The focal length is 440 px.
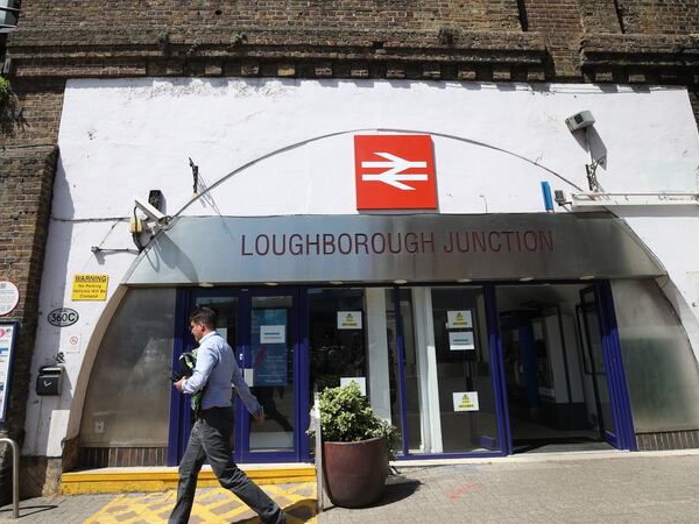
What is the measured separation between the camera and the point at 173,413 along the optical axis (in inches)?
228

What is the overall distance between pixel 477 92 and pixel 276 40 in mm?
3256

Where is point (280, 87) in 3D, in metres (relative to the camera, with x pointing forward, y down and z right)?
(6.75, -2.71, -1.09)

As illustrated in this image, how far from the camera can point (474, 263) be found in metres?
6.34

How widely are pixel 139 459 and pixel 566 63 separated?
8770mm

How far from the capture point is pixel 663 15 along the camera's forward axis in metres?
7.94

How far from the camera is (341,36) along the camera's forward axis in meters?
6.83

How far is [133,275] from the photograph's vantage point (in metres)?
5.82

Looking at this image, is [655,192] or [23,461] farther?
[655,192]

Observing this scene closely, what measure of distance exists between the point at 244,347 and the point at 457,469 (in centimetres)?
324

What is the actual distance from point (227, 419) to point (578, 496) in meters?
3.73

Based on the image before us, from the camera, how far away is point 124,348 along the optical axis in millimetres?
5896

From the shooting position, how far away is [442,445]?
20.4 feet

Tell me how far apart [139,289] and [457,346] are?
466 cm

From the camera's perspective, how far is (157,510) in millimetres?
4704

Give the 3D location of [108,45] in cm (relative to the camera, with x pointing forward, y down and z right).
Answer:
(644, -329, -366)

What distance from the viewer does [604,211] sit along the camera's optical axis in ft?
22.3

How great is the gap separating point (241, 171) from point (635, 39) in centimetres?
671

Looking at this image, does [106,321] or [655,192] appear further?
[655,192]

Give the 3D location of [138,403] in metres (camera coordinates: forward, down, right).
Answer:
(5.78, 1.92, -2.88)
